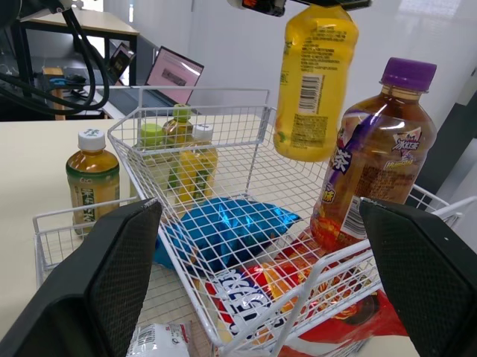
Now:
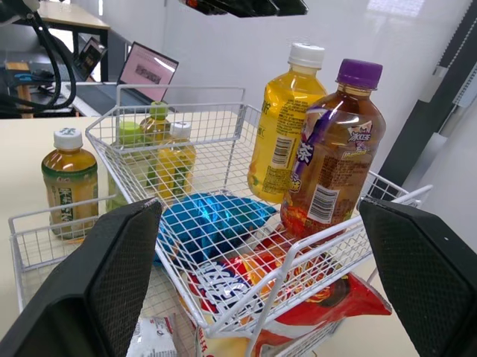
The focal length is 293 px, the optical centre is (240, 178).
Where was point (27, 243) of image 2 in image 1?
[49, 242]
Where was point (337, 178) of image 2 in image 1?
[377, 189]
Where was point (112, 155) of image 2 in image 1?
[133, 156]
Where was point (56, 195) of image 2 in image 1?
[78, 196]
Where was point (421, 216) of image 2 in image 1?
on the gripper
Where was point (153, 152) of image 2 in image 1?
[175, 154]
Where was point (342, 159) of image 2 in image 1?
[384, 169]
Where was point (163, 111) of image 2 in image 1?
[185, 113]
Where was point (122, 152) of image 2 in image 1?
[143, 154]
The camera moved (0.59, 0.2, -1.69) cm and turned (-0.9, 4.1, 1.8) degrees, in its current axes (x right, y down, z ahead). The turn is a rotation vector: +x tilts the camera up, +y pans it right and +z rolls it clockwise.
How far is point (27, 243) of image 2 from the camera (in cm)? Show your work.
Same point in image 1: (49, 242)
Lens distortion: small
With the camera's turn undone = (49, 242) rotated by (0.9, -4.1, -1.8) degrees = (21, 247)
Disparity in x = 21 - 27 = -6 px, too small to triangulate
Depth ≈ 36.7 cm
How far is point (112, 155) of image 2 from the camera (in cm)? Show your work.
Same point in image 1: (133, 156)
Lens distortion: small
With the camera's turn undone = (133, 156) rotated by (0.9, -4.1, -1.8) degrees = (108, 154)
Disparity in x = 108 - 112 = -4 px, too small to triangulate
Depth ≈ 31.1 cm
